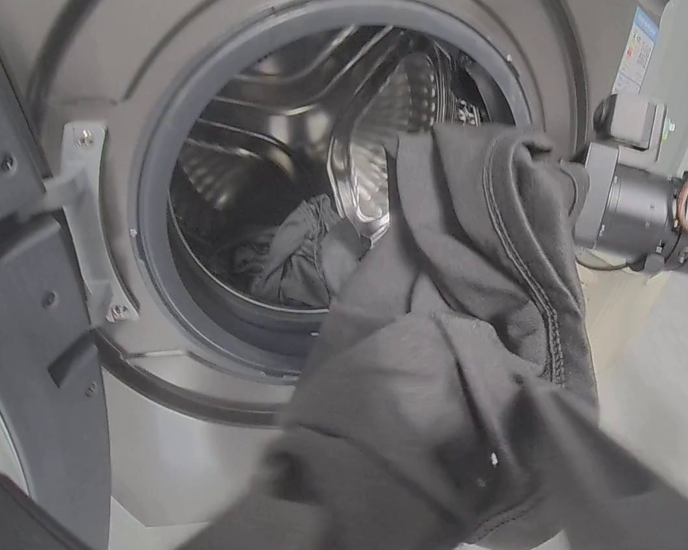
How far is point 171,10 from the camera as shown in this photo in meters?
0.137

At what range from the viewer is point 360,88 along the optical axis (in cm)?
45.6

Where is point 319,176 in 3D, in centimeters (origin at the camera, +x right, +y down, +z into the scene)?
(-4.0, -14.6, 51.0)

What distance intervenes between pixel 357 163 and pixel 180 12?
40.6 cm

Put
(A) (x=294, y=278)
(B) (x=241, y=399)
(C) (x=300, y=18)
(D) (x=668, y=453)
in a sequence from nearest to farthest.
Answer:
(C) (x=300, y=18) < (B) (x=241, y=399) < (A) (x=294, y=278) < (D) (x=668, y=453)

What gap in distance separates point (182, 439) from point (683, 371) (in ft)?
3.923

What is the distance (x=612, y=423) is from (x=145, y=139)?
2.986 ft

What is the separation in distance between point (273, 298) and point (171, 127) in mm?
248

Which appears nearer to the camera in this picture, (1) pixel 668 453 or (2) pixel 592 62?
(2) pixel 592 62

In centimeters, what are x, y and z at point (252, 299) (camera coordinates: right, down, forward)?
(-9.3, 2.6, 35.5)

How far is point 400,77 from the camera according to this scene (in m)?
0.480

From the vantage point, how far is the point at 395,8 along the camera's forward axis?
156 millimetres

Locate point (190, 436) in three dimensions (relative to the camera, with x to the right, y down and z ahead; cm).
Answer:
(-15.1, 15.5, 32.0)

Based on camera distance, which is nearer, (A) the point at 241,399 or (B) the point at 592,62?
(B) the point at 592,62

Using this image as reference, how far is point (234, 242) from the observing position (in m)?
0.458

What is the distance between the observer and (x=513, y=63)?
0.652 feet

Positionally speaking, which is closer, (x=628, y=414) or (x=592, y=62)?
(x=592, y=62)

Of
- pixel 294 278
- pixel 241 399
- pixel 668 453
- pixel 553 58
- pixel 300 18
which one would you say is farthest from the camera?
pixel 668 453

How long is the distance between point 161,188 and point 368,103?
1.256ft

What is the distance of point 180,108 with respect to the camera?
0.540 feet

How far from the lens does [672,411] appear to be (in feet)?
1.900

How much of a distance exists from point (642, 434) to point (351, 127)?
884 millimetres

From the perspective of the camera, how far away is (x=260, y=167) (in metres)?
0.493
